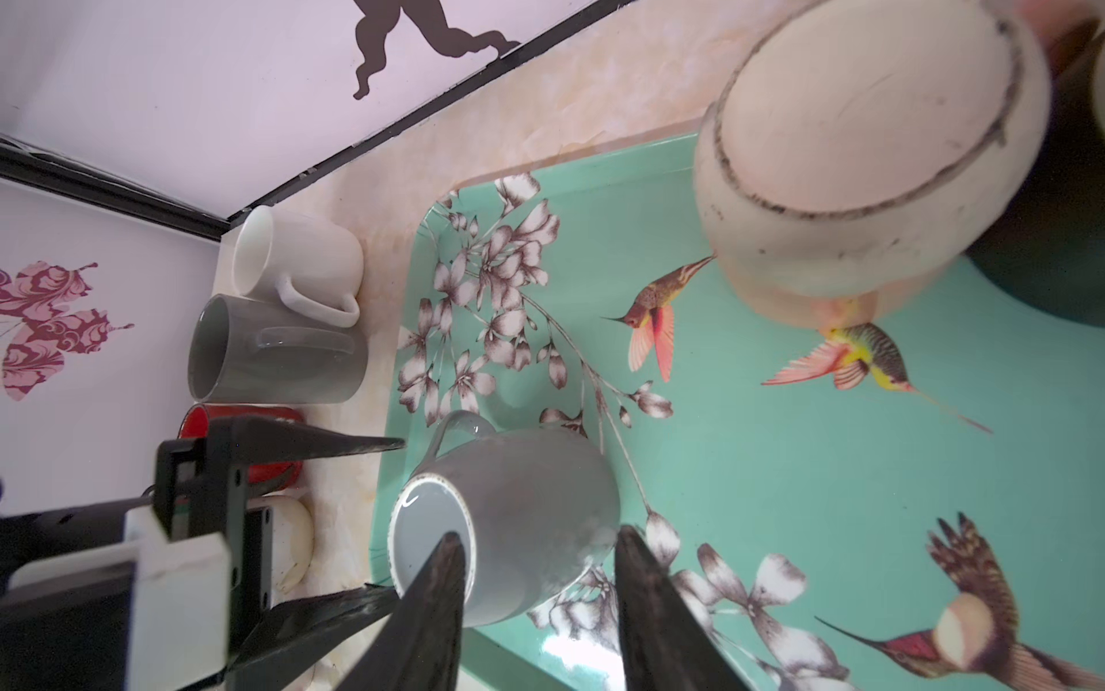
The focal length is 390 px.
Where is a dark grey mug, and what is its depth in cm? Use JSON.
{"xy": [262, 356], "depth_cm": 30.2}
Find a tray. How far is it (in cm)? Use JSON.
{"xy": [803, 483], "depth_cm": 17.8}
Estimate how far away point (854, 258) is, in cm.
11.1
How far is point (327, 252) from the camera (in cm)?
37.1
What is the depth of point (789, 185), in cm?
11.4
